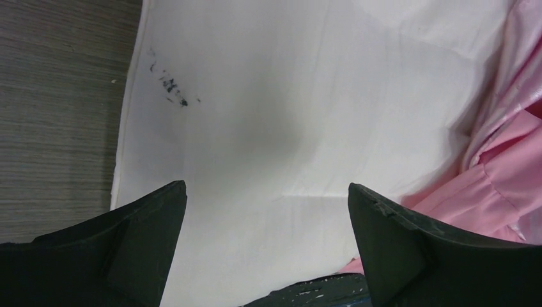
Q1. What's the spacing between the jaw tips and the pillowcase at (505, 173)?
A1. 19.4 cm

